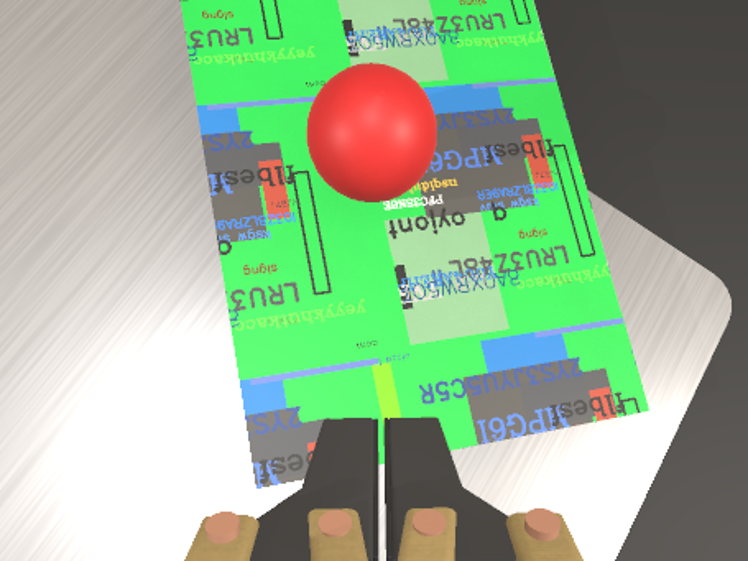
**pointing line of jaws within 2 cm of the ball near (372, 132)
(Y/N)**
N

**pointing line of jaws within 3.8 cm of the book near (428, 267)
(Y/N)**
Y

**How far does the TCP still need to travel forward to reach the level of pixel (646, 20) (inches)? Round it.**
8

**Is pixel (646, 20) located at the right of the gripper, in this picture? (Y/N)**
Y

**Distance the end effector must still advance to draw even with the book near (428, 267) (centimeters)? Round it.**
10

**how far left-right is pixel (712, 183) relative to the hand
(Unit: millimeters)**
right 139

